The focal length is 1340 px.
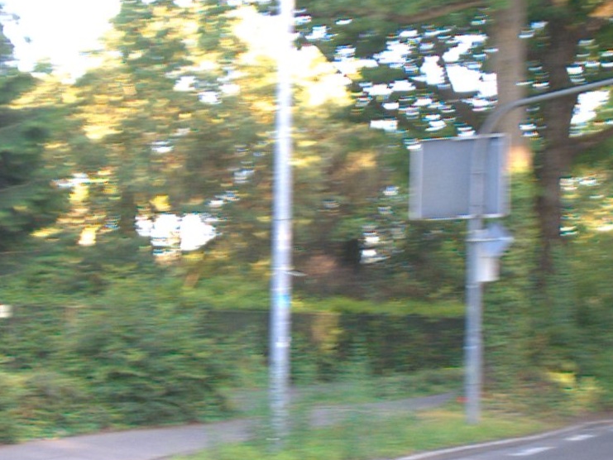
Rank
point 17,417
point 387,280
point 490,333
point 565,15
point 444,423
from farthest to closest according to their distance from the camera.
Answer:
point 387,280, point 565,15, point 490,333, point 444,423, point 17,417

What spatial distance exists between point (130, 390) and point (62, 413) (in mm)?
1423

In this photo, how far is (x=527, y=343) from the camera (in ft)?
85.4

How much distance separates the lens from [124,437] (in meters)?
17.5

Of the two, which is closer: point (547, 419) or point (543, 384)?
point (547, 419)

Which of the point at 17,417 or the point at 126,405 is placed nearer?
the point at 17,417

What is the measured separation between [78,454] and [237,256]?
3235 centimetres

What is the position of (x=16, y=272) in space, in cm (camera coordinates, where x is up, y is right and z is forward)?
(-79, -566, 2577)

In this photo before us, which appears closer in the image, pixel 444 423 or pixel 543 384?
pixel 444 423

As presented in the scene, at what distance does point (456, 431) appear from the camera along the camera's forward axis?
20077 mm

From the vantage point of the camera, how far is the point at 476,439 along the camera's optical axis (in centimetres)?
1963

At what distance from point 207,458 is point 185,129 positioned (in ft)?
90.7

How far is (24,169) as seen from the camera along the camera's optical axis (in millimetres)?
27796

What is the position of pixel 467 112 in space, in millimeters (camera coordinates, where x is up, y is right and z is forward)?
(2321, 3360, 28463)

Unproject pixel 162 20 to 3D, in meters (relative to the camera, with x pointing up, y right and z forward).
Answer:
(3.15, -2.27, 21.16)

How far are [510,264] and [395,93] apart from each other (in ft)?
24.1

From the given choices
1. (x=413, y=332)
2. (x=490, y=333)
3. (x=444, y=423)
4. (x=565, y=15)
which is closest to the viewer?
(x=444, y=423)

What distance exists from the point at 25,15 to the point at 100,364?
417 inches

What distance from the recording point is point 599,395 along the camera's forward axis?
25.7 m

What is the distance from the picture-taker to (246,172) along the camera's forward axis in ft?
152

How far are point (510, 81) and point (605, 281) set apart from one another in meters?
7.73

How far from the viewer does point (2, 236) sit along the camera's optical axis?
86.0 ft

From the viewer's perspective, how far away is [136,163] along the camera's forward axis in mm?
41584
